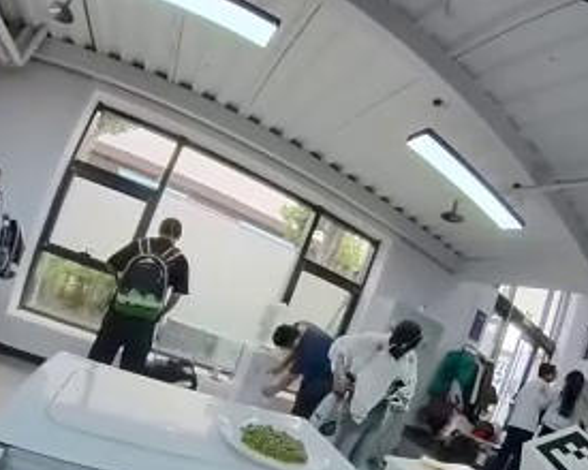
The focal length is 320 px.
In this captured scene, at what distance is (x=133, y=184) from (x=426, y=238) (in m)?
3.514

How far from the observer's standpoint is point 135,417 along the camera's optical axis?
0.303 meters

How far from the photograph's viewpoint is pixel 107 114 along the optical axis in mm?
3183

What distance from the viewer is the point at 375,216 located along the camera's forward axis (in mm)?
3883

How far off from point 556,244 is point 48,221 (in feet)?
16.653

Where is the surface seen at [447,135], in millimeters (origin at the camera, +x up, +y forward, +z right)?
(798, 2459, 1163)

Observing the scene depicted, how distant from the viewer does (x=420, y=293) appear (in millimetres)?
4149

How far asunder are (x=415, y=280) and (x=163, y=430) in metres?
4.232

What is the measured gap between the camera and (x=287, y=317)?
120.99 inches

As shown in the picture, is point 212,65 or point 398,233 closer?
point 212,65

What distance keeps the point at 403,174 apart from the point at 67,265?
11.275 feet

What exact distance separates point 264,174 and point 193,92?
111.1 centimetres

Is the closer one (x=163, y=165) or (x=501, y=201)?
(x=501, y=201)

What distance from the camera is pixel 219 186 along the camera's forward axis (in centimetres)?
358.0

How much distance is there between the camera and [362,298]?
4059 mm

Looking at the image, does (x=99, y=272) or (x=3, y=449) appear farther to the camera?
(x=99, y=272)

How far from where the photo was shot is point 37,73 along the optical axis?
2.665 metres

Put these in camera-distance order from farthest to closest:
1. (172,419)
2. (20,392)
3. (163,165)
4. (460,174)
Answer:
(163,165) > (460,174) > (172,419) > (20,392)

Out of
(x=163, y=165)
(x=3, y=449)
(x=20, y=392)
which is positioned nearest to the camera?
(x=3, y=449)

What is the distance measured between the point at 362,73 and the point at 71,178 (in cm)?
279.9

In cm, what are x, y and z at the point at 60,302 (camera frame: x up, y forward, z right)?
(-55.7, 275.4, -233.6)

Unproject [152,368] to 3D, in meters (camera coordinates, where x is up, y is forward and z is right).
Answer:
(-1.023, 2.270, -1.131)

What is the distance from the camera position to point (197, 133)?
329.7 cm
